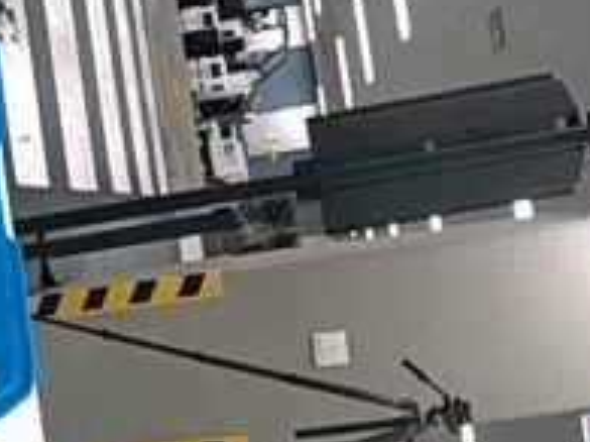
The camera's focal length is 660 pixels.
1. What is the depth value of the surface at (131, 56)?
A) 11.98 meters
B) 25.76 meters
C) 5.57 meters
C
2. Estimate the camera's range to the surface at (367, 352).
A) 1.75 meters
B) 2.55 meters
B
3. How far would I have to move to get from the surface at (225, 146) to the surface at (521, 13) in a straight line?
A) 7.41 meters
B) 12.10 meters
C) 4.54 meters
C
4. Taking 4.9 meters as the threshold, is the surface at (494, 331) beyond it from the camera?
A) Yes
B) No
B
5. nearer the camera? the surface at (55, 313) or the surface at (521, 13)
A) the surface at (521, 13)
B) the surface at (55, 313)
B
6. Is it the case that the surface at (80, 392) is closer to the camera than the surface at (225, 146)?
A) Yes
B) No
A
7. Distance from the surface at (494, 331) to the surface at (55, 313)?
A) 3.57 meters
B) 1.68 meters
B
